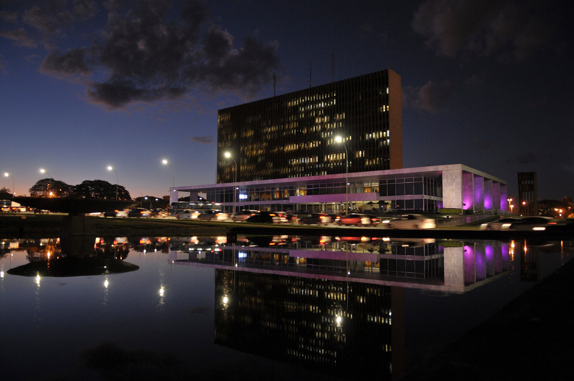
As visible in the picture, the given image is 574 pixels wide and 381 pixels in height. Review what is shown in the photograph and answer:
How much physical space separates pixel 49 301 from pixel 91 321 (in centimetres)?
177

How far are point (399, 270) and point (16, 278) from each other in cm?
982

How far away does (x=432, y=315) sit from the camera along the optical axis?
19.3ft

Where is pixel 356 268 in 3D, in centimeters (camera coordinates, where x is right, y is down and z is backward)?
(200, 226, -1084)

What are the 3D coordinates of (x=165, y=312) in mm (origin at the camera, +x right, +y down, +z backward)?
(-1973, 1977, -6090)

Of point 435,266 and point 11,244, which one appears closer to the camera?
point 435,266

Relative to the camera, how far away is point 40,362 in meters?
3.98

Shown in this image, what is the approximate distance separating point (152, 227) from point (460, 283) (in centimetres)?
2305

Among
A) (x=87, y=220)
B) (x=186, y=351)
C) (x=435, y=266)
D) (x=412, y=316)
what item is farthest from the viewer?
(x=87, y=220)

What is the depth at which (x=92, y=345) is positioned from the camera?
4.52 meters

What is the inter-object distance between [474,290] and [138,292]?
6942 millimetres

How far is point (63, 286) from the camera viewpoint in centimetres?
811

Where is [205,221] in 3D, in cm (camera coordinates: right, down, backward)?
(-1029, 389, -4769)

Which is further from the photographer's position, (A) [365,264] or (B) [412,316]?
(A) [365,264]

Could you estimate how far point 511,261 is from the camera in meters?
12.4

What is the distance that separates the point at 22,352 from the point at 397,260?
1098 cm

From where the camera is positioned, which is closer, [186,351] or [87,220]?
[186,351]

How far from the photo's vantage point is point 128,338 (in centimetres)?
476

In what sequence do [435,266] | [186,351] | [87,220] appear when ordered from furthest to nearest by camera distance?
[87,220] → [435,266] → [186,351]

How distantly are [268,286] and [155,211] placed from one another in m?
72.8

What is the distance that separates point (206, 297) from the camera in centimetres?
718

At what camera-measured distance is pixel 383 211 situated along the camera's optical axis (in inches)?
2970

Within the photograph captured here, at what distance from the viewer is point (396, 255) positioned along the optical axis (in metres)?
14.6
